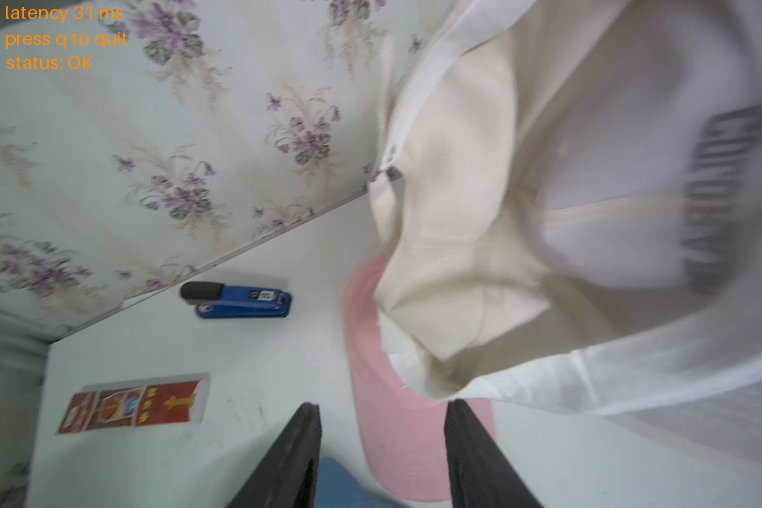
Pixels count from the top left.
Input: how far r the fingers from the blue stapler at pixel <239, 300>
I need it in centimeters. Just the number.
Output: 39.1
